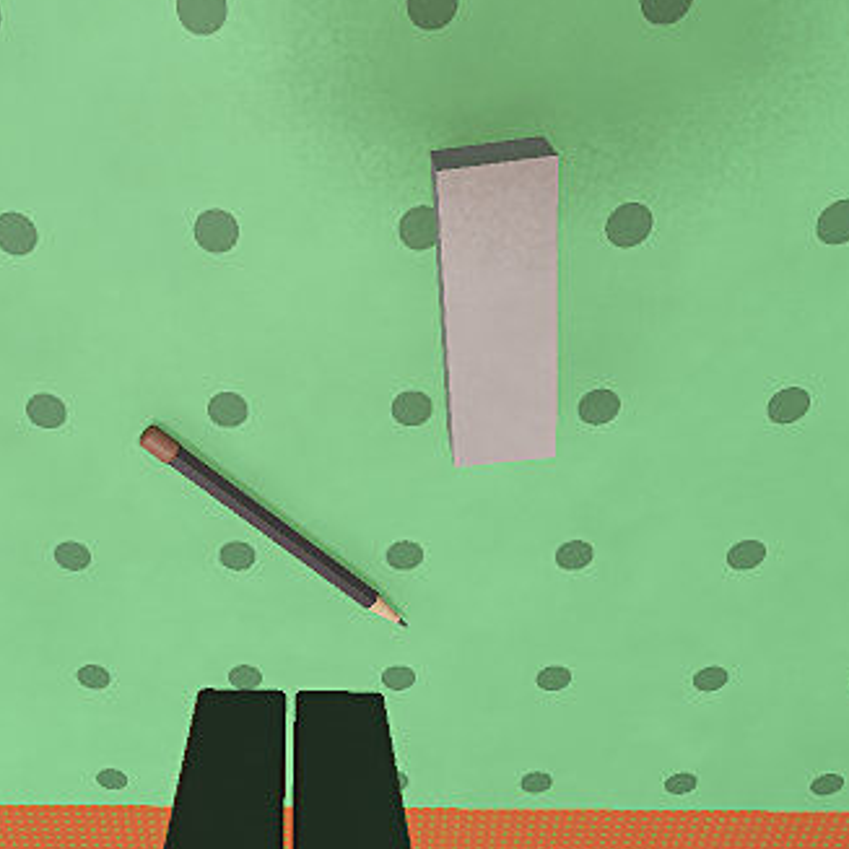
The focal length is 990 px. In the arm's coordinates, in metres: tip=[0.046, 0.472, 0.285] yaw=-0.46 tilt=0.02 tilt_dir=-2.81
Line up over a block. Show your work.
Block: at (497, 297)
Going straight down, the gripper lands at: (308, 202)
Offset right in the image ≈ 0.053 m
Offset up in the image ≈ -0.019 m
Image right, in the arm's axes = (cos(yaw), sin(yaw)) = (cos(-0.46), sin(-0.46)) = (0.896, -0.444)
Image up, in the arm's axes = (-sin(yaw), cos(yaw)) = (0.444, 0.896)
Move = offset right × image right + offset up × image up = 0.053 × (0.896, -0.444) + (-0.019) × (0.444, 0.896) = (0.039, -0.041) m
Goal = tip + move = (0.046, 0.472) + (0.039, -0.041) = (0.085, 0.431) m
Distance to move = √(0.039² + (-0.041)²) = 0.057 m
Lined up to begin with (within 0.02 m)? 0.057 ≥ 0.02, so no
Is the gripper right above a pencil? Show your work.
Pencil: at (263, 520)
Going straight down, the gripper lands at: (308, 202)
Offset right in the image ≈ -0.012 m
Offset up in the image ≈ -0.105 m
Image right, in the arm's axes = (cos(yaw), sin(yaw)) = (cos(-0.46), sin(-0.46)) = (0.896, -0.444)
Image up, in the arm's axes = (-sin(yaw), cos(yaw)) = (0.444, 0.896)
Move = offset right × image right + offset up × image up = -0.012 × (0.896, -0.444) + (-0.105) × (0.444, 0.896) = (-0.057, -0.089) m
Goal = tip + move = (0.046, 0.472) + (-0.057, -0.089) = (-0.011, 0.383) m
Distance to move = √((-0.057)² + (-0.089)²) = 0.106 m
Lined up (within 0.02 m)? 0.106 ≥ 0.02, so no
